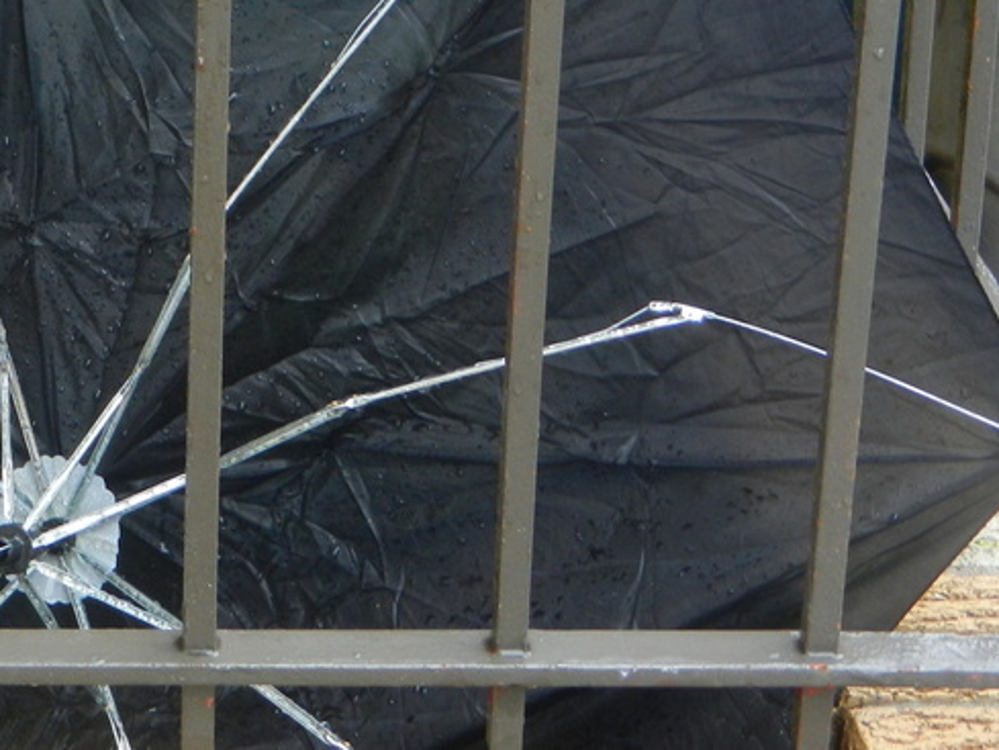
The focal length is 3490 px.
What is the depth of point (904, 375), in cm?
160.8
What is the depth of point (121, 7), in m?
1.756
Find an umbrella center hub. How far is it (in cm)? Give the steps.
Location: (62, 507)
Edge pixels: (39, 456), (86, 595)
Apparent size = √((86 - 39)² + (595 - 456)²) = 147 px
Physical size ≈ 7.2 cm
Depth = focal length × physical size / apparent size = 3490 × 7.2 / 147 = 170.9 cm
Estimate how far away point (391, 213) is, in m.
1.702
